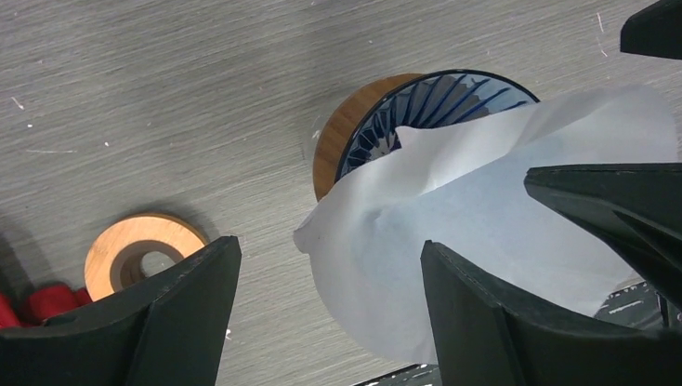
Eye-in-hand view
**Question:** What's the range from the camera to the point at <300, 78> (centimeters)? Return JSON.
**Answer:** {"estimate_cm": 32.6}

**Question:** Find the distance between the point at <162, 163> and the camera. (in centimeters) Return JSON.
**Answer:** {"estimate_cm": 32.2}

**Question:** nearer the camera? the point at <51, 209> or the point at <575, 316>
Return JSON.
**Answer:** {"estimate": "point at <575, 316>"}

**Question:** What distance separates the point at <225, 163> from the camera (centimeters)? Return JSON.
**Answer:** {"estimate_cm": 33.0}

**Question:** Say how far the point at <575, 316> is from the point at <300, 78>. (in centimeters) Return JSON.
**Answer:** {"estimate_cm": 28.5}

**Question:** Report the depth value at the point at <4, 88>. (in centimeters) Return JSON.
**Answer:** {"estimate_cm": 29.4}

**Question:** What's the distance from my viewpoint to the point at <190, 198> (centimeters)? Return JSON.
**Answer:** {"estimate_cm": 33.2}

